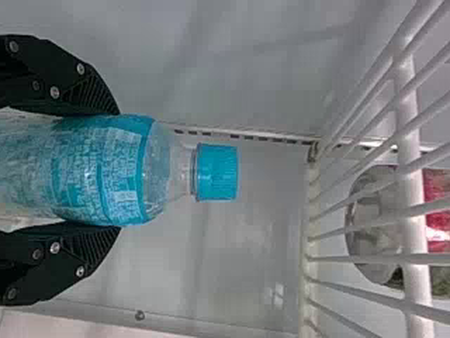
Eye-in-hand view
How wide is the blue cap where the fingers would close on it? I need it in centimeters.
Answer: approx. 2.1cm
What's the depth to the blue cap? I need it in centimeters.
Answer: approx. 16.6cm
If I drew a straight line from the blue-capped plastic bottle near x=96, y=171 to the blue cap near x=217, y=179, how long would it be? I need it in centimeters.
Answer: approx. 6.1cm
